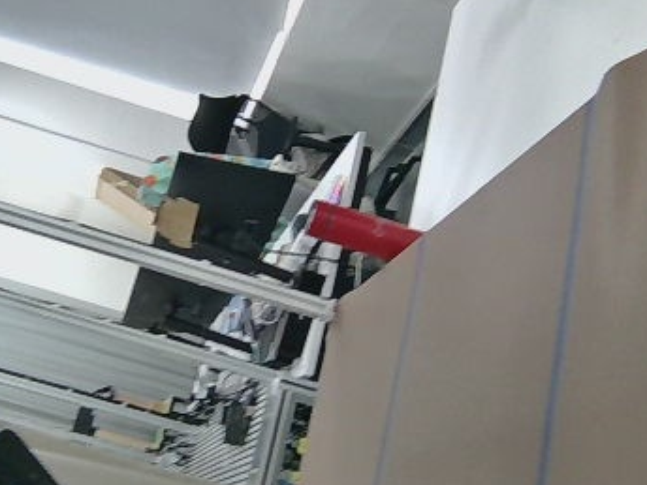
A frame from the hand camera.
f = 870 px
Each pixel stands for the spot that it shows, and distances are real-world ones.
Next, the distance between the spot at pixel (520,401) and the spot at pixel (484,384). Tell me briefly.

Close to 8.3 cm.

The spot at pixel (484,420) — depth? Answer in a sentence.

That's 87.0 cm.

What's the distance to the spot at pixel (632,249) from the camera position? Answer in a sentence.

It's about 71.8 cm away.

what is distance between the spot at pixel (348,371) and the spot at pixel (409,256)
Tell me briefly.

Roughly 23.5 cm in a straight line.

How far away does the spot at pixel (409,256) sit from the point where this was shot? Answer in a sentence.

I'd say 127.1 cm.

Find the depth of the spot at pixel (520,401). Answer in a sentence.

It's about 81.6 cm away.

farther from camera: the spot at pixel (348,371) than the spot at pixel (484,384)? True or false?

true

